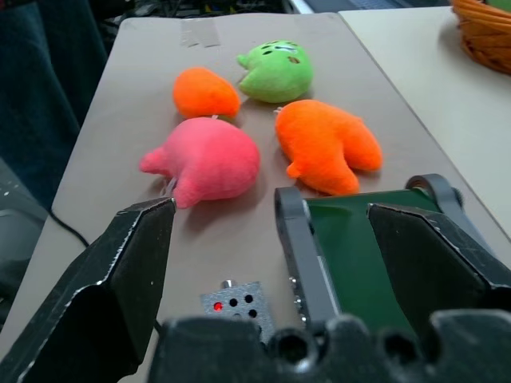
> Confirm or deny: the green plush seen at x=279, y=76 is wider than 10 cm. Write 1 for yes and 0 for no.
0
